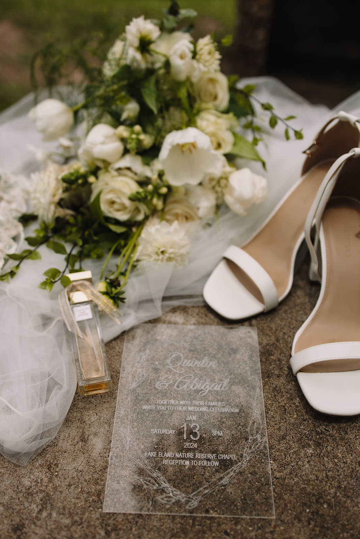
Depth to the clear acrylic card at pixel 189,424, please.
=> About 0.337 meters.
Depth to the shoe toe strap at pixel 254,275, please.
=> About 0.400 meters.
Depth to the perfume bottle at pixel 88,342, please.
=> About 0.358 meters.
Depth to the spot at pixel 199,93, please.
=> About 0.427 meters.
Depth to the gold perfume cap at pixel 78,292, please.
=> About 0.365 meters.
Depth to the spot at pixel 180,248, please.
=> About 0.384 meters.
